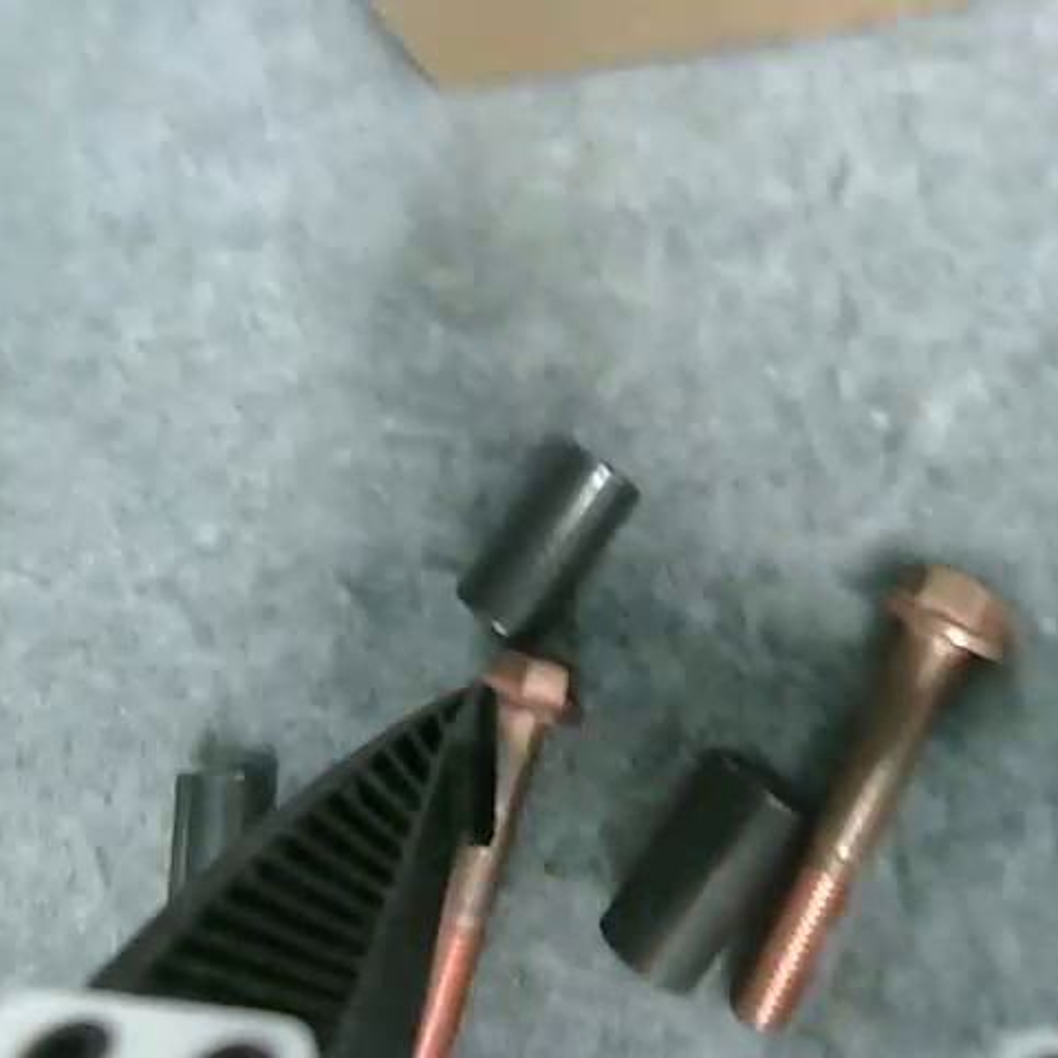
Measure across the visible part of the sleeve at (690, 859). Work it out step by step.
Actual size ≈ 1.9 cm
Edges: (648, 833), (757, 901)
Size in pixels = √((757 − 648)² + (901 − 833)²) = 128 px
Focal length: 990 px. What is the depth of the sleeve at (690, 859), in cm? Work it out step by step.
Distance = focal length × actual size ÷ size in pixels = 990 × 1.9 ÷ 128 = 14.7 cm
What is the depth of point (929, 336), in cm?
16.2
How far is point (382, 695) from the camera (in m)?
0.188
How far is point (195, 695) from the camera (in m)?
0.205
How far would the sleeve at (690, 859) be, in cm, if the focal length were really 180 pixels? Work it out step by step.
Distance = focal length × actual size ÷ size in pixels = 180 × 1.9 ÷ 128 = 2.7 cm
